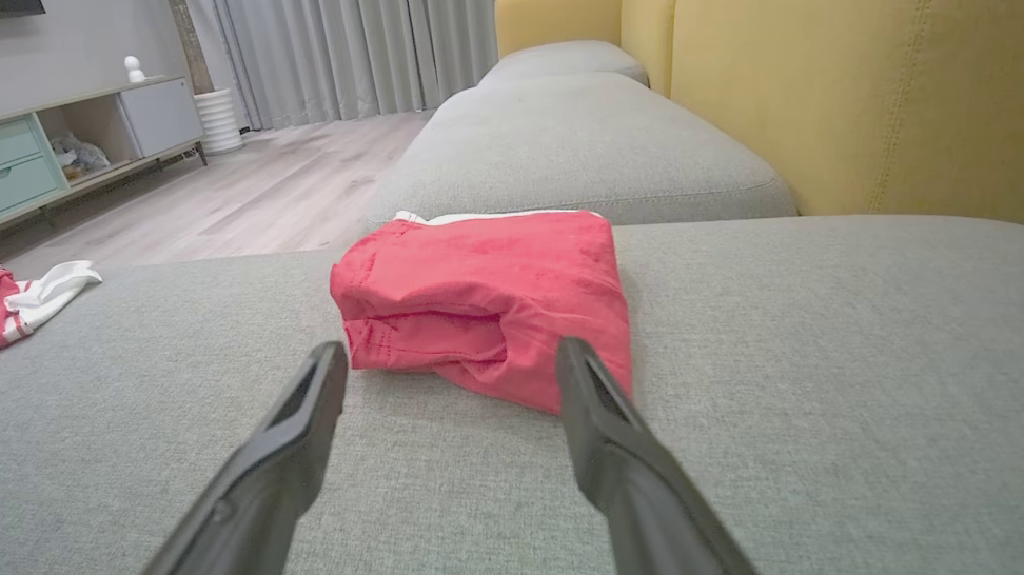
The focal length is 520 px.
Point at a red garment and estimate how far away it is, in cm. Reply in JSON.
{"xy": [459, 292], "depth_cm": 24.0}
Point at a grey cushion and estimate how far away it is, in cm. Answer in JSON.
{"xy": [877, 369], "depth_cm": 24.0}
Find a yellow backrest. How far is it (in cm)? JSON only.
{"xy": [890, 21], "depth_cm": 47.3}
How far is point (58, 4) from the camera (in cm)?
249.1
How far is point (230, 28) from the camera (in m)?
3.69
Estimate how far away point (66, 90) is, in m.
2.54
